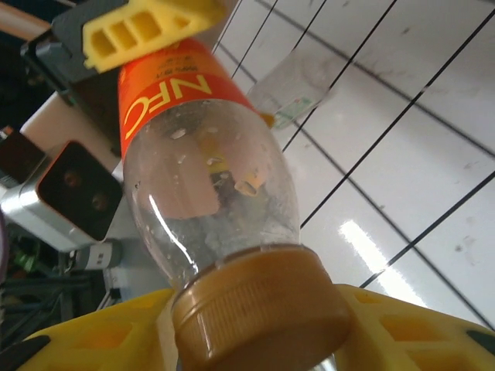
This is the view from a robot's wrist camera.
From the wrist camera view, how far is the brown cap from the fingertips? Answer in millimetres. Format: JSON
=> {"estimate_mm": 30}
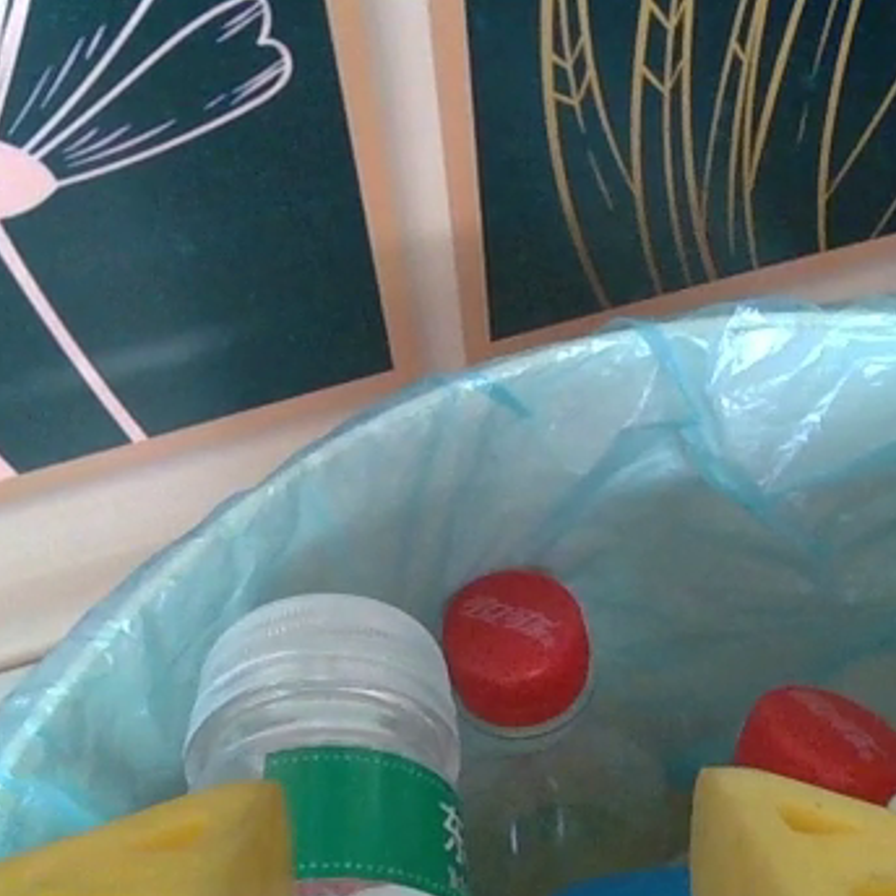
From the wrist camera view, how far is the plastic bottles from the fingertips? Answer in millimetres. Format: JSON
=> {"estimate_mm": 118}
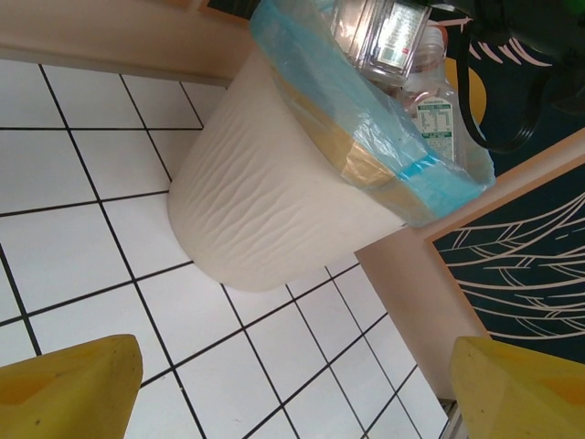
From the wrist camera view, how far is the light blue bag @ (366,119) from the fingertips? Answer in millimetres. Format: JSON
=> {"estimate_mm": 190}
